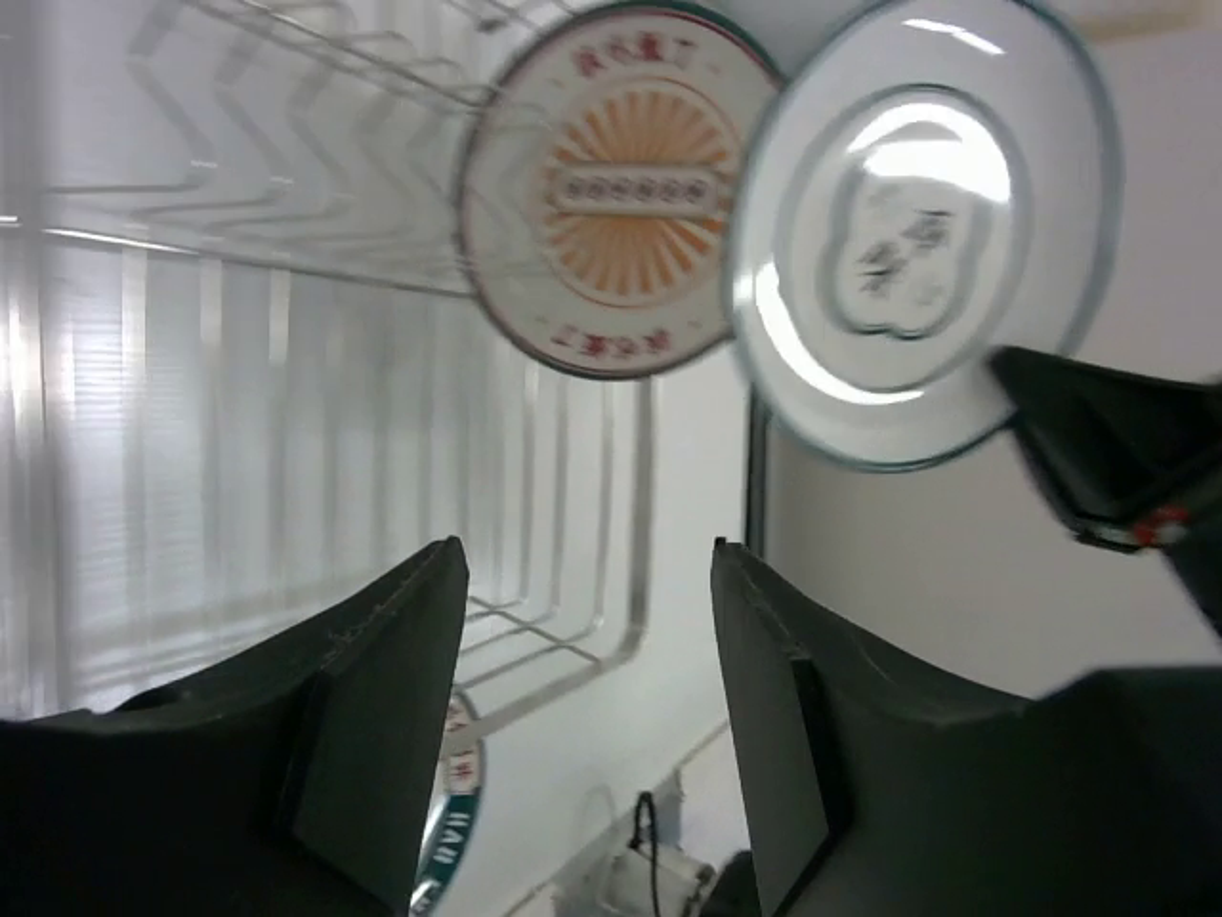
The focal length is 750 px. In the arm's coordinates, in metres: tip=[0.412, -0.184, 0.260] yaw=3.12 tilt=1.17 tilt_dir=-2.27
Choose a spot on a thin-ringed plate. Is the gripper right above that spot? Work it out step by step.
Thin-ringed plate: at (927, 214)
Going straight down, the gripper lands at: (71, 485)
Error right in the picture ~ 0.195 m
Error up in the picture ~ 0.102 m
Picture right, in the arm's axes = (cos(yaw), sin(yaw)) = (cos(3.12), sin(3.12)) = (-1.000, 0.022)
Picture up, in the arm's axes = (-sin(yaw), cos(yaw)) = (-0.022, -1.000)
Move = error right * picture right + error up * picture up = 0.195 * (-1.000, 0.022) + 0.102 * (-0.022, -1.000) = (-0.197, -0.098) m
New position = tip + move = (0.412, -0.184) + (-0.197, -0.098) = (0.215, -0.282) m
Length of the move = sqrt((-0.197)**2 + (-0.098)**2) = 0.220 m
Lined up (within 0.02 m)? 0.220 >= 0.02, so no
